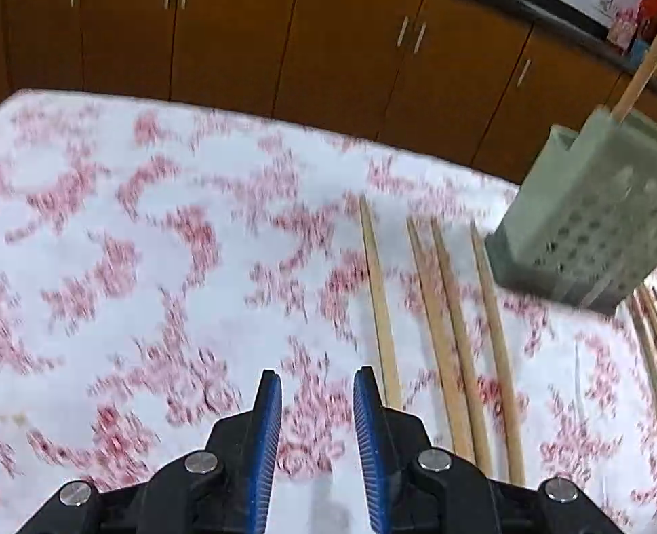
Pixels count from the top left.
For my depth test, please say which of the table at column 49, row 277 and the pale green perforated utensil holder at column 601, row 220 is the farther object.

pale green perforated utensil holder

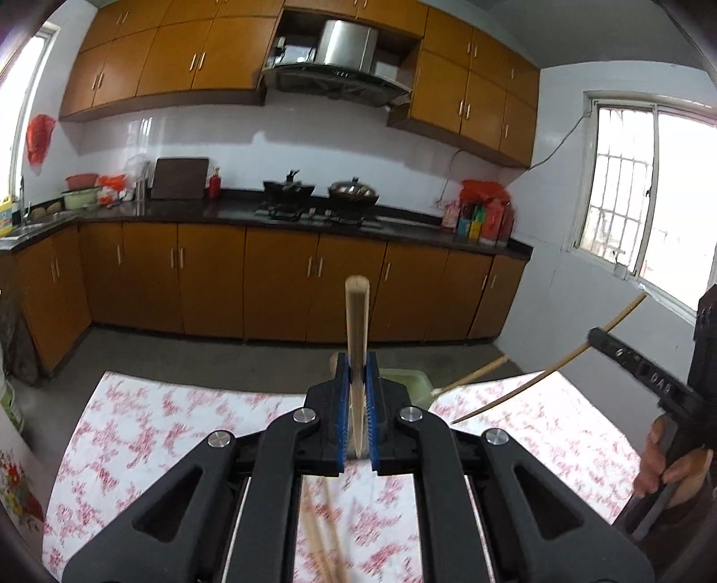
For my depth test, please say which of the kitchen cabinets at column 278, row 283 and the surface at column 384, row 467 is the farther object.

kitchen cabinets at column 278, row 283

